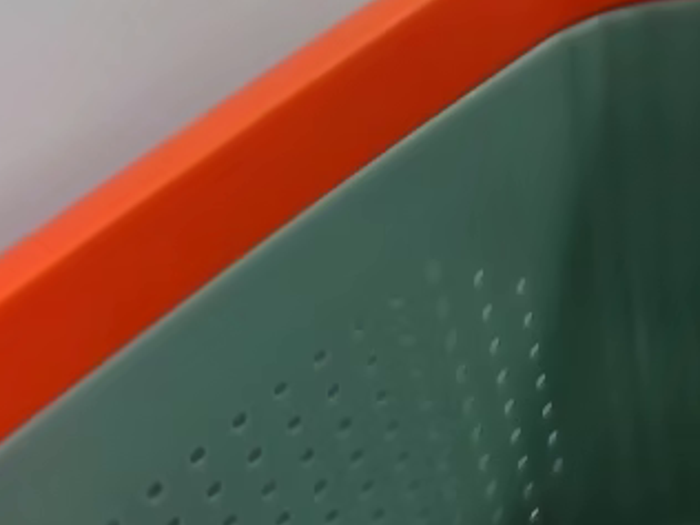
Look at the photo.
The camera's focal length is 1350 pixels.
Input: Which has the larger depth value, the point at [16, 450] or the point at [548, 302]? Use a full sentence.
Output: Given the point at [16, 450] and the point at [548, 302], the farther one from the lens is the point at [548, 302].
Input: How far does the point at [610, 153] sit from the point at [91, 1] (inches)? Use a full sentence.
Output: The segment joining the point at [91, 1] and the point at [610, 153] has a length of 4.2 inches.
Input: In three-dimensional space, how far apart are the point at [548, 302] and the point at [16, 450] (inches)? Use a full sentence.
Output: Going straight from the point at [548, 302] to the point at [16, 450] covers 4.8 inches.
Input: How far are the point at [650, 271] and the point at [634, 328] from each other (inches)? Use a full sentence.
Output: The point at [634, 328] lies at a distance from the point at [650, 271] of about 0.6 inches.
Input: Distance of the point at [610, 153] from camera < 6 inches? Answer yes or no.
Output: No.
